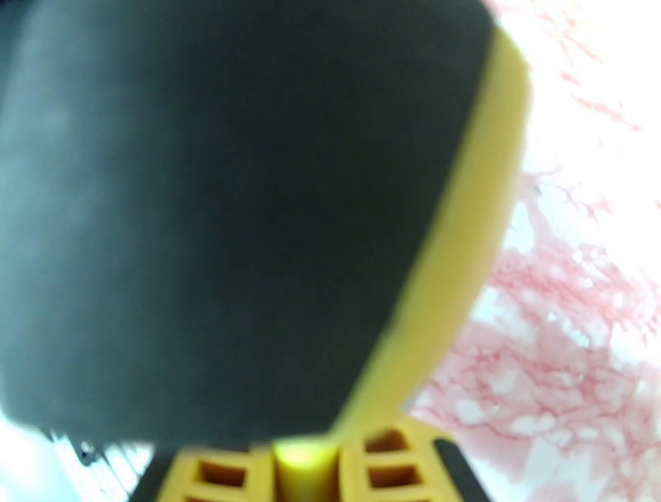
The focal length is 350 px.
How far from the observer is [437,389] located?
175mm

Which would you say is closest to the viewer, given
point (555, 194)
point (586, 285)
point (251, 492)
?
point (251, 492)

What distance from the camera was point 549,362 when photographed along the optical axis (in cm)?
15.6

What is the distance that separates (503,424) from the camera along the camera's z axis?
0.499 feet

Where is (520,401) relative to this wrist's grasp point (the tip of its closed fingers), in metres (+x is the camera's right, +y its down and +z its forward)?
(0.119, 0.046, 0.064)

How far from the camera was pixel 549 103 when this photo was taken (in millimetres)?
218

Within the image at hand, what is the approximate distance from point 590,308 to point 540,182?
95 millimetres

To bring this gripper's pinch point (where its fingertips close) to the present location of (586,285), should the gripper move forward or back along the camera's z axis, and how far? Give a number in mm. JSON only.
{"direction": "forward", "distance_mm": 74}

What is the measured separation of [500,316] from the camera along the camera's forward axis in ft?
0.586

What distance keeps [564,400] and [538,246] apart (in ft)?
0.330

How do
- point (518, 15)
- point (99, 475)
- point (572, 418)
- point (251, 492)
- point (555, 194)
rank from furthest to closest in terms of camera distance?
1. point (518, 15)
2. point (99, 475)
3. point (555, 194)
4. point (572, 418)
5. point (251, 492)

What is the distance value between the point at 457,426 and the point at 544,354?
2.65 inches

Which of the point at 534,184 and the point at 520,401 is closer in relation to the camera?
the point at 520,401

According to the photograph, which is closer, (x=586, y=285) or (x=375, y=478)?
(x=375, y=478)

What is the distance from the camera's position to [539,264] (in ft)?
0.593

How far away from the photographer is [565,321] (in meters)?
0.161

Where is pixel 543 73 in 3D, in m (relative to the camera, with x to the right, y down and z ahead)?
(0.211, -0.151, 0.230)

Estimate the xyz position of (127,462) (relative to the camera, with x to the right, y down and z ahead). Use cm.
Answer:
(-15.8, 19.2, 21.3)

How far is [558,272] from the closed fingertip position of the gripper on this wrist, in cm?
17.6

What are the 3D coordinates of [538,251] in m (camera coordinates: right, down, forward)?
(0.144, 0.008, 0.184)

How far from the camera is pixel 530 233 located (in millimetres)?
190

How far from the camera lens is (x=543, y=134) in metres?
0.211

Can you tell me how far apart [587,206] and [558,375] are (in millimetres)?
117

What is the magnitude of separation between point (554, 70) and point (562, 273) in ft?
0.650

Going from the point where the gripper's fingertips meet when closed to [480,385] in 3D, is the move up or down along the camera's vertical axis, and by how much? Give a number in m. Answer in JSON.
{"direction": "down", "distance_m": 0.036}

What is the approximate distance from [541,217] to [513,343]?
0.282ft

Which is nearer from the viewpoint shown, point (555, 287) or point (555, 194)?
point (555, 287)
